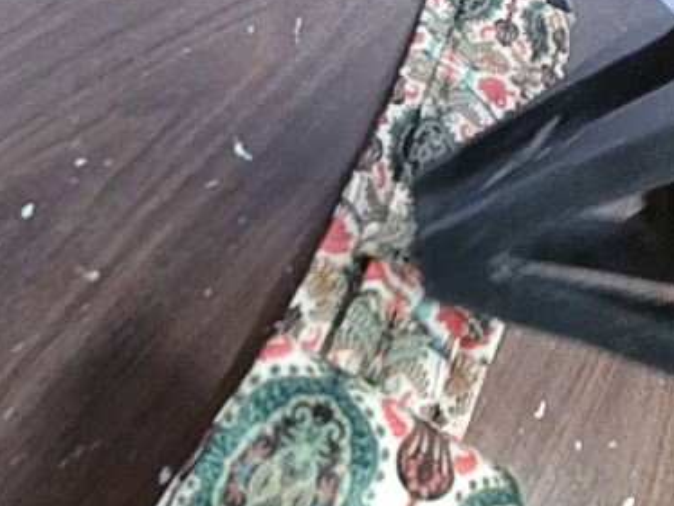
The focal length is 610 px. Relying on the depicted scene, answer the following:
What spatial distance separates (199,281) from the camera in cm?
15.9

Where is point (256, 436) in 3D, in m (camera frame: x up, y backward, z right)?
(-0.028, -0.090, -0.012)

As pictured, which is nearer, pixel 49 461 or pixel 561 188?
pixel 561 188

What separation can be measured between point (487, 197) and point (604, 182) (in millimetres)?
20

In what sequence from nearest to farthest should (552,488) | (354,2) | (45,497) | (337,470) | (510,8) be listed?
(337,470) < (45,497) < (552,488) < (354,2) < (510,8)

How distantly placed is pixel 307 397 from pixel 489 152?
0.068m

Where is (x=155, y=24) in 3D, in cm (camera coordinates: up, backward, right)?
(7.9, -19.1, -6.0)

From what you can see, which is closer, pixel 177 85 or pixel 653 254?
pixel 653 254

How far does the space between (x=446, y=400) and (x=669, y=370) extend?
7.6cm

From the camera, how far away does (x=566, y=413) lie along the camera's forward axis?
0.629ft

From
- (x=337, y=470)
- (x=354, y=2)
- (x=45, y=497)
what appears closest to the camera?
(x=337, y=470)

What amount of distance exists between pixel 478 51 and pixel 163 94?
13.4cm

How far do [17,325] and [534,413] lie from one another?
15.6 centimetres

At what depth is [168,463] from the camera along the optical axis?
0.444ft

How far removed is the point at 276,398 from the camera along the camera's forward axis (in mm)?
93

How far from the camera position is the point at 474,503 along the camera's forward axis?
0.094 meters

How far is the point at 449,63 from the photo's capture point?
0.233 m

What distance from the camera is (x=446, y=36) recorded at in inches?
9.67

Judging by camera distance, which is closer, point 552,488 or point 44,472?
point 44,472

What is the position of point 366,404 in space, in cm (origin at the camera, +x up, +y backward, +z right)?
(-2.5, -9.8, 0.5)

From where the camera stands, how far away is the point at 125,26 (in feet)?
0.609

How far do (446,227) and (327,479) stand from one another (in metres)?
0.046

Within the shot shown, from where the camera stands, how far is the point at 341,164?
0.196 metres
